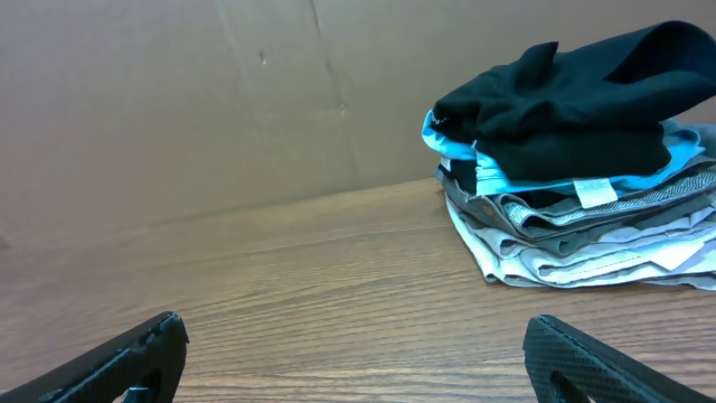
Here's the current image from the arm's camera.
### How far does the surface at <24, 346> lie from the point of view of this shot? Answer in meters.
0.456 m.

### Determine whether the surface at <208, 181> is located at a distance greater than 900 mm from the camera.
no

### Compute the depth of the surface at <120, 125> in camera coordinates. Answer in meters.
About 0.648 m.

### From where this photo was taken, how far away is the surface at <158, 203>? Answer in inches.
About 28.2 in.

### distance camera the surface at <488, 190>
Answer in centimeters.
Its depth is about 35.7 cm.

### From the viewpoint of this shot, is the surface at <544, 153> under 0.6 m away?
yes

